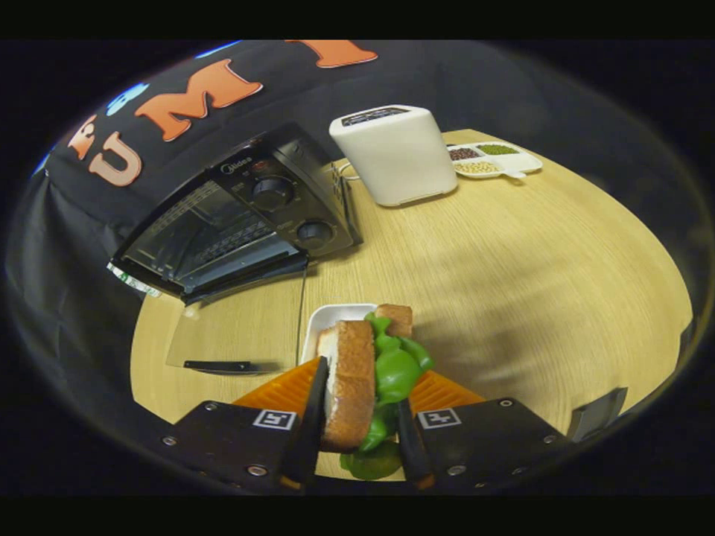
Q1. Farther one, the white pop-up toaster at (398, 152) or pixel (400, 115)?
A1. The white pop-up toaster at (398, 152)

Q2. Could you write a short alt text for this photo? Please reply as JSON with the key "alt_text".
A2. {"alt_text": "A robot gripper holds bread and something bright green above a table with kitchen appliances."}

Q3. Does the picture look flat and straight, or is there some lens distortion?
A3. Strong fisheye distortion, with dark edges

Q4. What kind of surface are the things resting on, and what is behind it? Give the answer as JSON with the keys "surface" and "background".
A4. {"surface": "light wood-grain table", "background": "black cloth with orange letters"}

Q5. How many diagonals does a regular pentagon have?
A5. A regular pentagon has five diagonals.

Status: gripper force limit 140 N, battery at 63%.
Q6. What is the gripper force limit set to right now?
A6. 140 N

